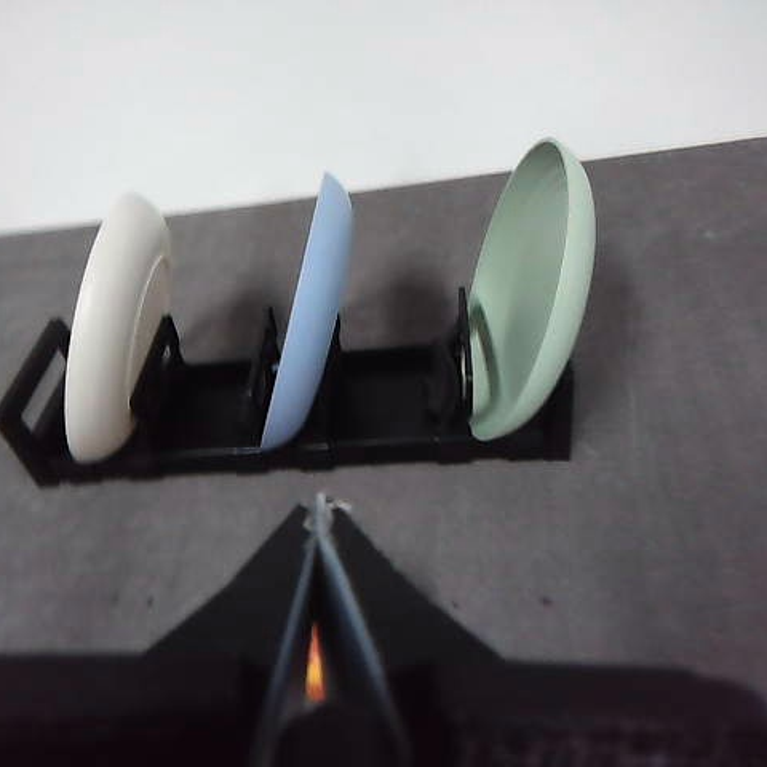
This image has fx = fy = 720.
Counting only the direction the gripper points, the plate rack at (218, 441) is ahead of the jaw tips by 0.391 m.
In the gripper's forward direction, the gap from the tips to the yellow plate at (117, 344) measures 0.320 m.
The side offset from the fingertips to the yellow plate works out to 0.131 m to the left.
